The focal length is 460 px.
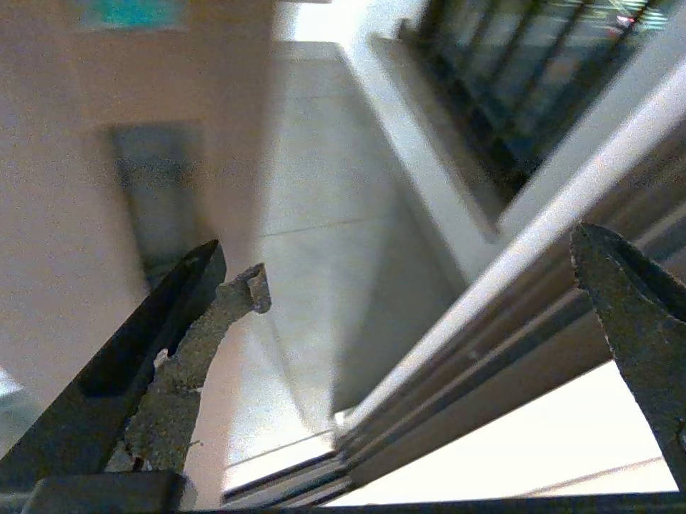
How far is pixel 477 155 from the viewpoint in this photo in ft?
4.53

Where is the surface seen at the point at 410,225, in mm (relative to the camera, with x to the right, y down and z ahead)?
(228, -103, 1547)

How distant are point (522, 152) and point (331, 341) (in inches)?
30.34

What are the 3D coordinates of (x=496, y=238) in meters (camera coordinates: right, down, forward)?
(0.421, -0.049, 1.244)

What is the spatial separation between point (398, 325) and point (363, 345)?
129mm

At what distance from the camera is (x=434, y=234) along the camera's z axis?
1.54 m

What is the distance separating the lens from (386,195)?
5.193ft

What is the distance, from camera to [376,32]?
5.285 ft

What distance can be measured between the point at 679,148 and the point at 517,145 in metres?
1.10

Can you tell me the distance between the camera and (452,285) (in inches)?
58.27

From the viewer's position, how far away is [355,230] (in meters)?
1.48

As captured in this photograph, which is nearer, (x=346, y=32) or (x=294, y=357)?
(x=294, y=357)

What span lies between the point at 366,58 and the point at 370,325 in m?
0.97

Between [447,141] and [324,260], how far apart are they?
0.52 metres

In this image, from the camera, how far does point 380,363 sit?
1299mm

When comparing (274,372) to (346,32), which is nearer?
(274,372)

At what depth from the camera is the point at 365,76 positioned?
1710mm

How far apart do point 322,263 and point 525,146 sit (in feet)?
2.22

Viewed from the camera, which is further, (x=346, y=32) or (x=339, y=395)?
(x=346, y=32)

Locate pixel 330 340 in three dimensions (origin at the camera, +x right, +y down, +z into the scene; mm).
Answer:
(-33, 233, 1294)

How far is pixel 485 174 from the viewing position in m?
1.35
